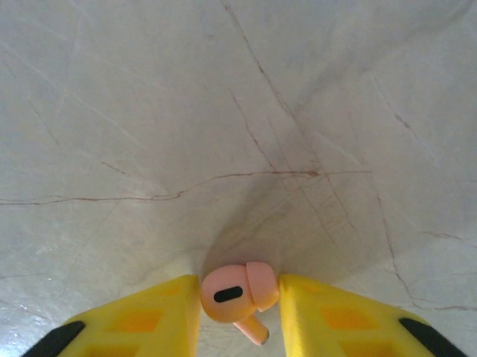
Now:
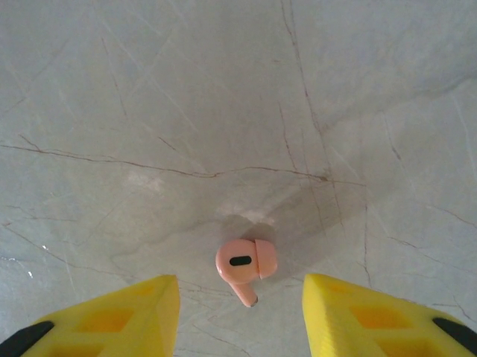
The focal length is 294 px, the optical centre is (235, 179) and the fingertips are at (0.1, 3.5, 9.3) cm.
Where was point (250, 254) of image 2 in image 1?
[240, 283]
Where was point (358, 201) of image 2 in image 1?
[366, 193]
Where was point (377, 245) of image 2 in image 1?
[406, 245]
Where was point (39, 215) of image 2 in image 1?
[5, 274]
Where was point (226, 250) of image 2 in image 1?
[211, 283]
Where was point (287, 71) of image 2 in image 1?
[228, 46]
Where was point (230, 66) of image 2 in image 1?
[157, 57]
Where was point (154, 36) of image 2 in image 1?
[59, 43]
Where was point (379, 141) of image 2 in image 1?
[375, 110]
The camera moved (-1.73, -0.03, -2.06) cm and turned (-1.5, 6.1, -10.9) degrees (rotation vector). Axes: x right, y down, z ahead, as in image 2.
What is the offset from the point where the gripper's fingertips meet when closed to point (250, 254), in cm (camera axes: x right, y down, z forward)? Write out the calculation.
In image 1: (240, 283)
Lens distortion: small
Without the rotation = (240, 283) rotated by (1.5, -6.1, 10.9) degrees = (190, 271)
Shift in x = 190 - 250 = -60 px
Pixels from centre = 190 - 235 = -45 px
Depth = (focal length * move right - pixels from centre * move ahead) / shift = (294 * (-1.73) - (-45) * (-2.06)) / (-60) = (-508.62 - 92.7) / (-60) = -601.32 / (-60) = 10.0 cm
Right of the camera = (x - centre x) * depth / focal length = (250 - 235) * 10.0 / 294 = 0.5 cm
Down from the camera = (y - centre y) * depth / focal length = (254 - 179) * 10.0 / 294 = 2.6 cm
From the fingertips = (right, down, depth) - fingertips = (0.5, 2.6, 10.0) - (0.1, 3.5, 9.3) = (0.4, -0.9, 0.7) cm
Between the fingers? maybe
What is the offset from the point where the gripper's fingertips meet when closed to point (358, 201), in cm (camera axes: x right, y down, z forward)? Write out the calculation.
In image 1: (366, 193)
Lens distortion: small
Without the rotation = (366, 193) rotated by (1.5, -6.1, 10.9) degrees = (326, 206)
Shift in x = 326 - 358 = -32 px
Pixels from centre = 326 - 235 = 91 px
Depth = (focal length * move right - pixels from centre * move ahead) / shift = (294 * (-1.73) - 91 * (-2.06)) / (-32) = (-508.62 - (-187.46)) / (-32) = -321.16 / (-32) = 10.0 cm
Right of the camera = (x - centre x) * depth / focal length = (358 - 235) * 10.0 / 294 = 4.2 cm
Down from the camera = (y - centre y) * depth / focal length = (201 - 179) * 10.0 / 294 = 0.7 cm
From the fingertips = (right, down, depth) - fingertips = (4.2, 0.7, 10.0) - (0.1, 3.5, 9.3) = (4.1, -2.8, 0.7) cm
Between the fingers? no
